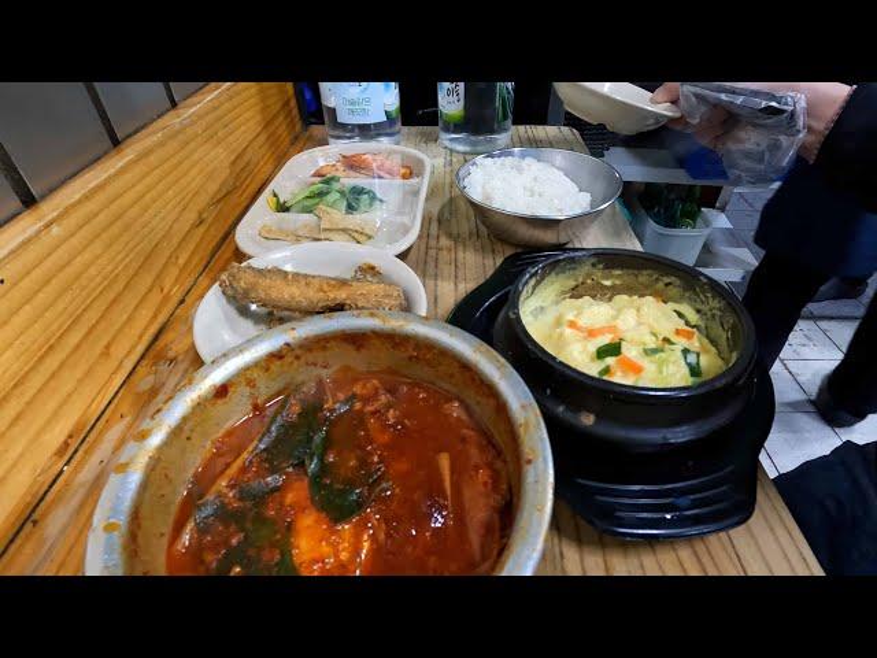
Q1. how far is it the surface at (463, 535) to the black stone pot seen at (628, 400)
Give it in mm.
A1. ~104 millimeters

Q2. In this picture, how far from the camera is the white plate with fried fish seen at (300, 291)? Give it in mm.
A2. ~389 millimeters

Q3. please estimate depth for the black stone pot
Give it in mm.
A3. ~281 millimeters

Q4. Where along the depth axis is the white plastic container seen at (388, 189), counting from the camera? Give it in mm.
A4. ~561 millimeters

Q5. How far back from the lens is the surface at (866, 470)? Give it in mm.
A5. ~413 millimeters

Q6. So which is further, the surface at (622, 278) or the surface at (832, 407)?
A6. the surface at (832, 407)

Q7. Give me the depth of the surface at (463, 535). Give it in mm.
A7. ~254 millimeters

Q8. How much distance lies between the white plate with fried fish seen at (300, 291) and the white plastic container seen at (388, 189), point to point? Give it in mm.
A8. ~210 millimeters

